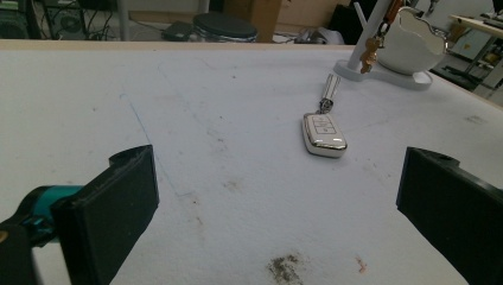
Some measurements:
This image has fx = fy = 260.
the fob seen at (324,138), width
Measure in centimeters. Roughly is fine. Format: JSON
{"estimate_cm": 4}

